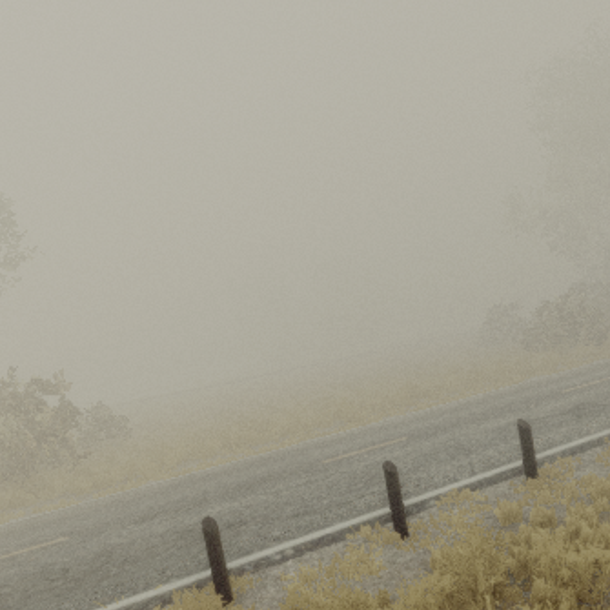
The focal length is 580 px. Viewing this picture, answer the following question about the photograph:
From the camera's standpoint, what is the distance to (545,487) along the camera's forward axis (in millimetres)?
8173

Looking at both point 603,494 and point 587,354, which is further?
point 587,354

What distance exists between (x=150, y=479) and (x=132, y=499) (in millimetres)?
3116

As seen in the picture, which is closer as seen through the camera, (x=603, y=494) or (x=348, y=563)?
(x=348, y=563)

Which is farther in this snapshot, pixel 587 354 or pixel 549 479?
pixel 587 354

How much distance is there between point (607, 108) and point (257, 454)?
32376 mm

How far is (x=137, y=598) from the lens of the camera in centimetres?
670

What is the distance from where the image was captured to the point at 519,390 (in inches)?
683

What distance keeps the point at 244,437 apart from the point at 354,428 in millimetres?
3587

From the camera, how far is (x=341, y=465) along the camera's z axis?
11.5 meters

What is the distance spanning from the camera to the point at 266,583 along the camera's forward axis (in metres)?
6.79

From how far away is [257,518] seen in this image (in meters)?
8.95

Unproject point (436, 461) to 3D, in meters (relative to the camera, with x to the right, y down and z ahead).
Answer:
(2.45, 3.00, 10.54)

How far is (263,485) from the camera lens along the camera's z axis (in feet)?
36.0

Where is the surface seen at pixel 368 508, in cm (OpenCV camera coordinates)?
(98, 320, 857)

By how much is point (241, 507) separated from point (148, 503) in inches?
104

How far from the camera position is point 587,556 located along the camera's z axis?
16.2 feet

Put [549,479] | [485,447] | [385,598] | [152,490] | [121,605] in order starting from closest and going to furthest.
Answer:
[385,598], [121,605], [549,479], [485,447], [152,490]

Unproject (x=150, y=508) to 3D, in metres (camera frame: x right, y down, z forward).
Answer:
(-2.99, 4.00, 10.73)

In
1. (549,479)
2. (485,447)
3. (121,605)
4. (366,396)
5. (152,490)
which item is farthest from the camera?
(366,396)

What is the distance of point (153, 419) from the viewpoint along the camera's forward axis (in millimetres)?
30862
